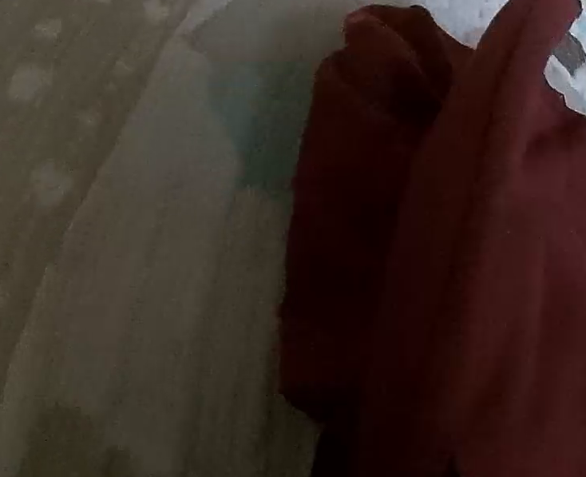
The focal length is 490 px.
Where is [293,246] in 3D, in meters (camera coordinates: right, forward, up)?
(0.000, 0.162, -0.003)

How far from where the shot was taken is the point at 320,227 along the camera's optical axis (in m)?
0.162

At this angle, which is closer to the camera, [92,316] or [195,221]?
[92,316]

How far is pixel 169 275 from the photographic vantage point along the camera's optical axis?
0.146 metres

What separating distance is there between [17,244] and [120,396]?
55 millimetres

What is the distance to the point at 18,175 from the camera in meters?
0.141

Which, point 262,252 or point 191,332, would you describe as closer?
point 191,332

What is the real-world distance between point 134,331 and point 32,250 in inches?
1.60

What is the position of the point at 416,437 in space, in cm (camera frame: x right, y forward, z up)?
(2.8, 10.4, -4.6)

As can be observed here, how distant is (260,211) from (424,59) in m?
0.104

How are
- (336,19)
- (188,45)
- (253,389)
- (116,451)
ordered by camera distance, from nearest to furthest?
(116,451) < (253,389) < (188,45) < (336,19)

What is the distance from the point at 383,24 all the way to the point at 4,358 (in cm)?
19.5

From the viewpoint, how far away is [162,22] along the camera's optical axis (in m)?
0.192

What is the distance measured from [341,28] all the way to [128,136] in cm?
12.8

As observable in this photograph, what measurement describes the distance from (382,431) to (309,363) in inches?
1.48

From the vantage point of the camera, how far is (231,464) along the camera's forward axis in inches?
4.96

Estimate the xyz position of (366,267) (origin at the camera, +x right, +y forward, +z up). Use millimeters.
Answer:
(23, 155, -9)

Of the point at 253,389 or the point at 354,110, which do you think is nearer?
the point at 253,389

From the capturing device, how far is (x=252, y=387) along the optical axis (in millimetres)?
139

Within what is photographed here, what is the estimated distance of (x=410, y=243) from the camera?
5.09 inches

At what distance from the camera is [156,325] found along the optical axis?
0.137 meters

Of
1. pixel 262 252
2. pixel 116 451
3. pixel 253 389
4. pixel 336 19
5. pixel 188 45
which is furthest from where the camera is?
pixel 336 19

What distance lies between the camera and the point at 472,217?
0.408 feet
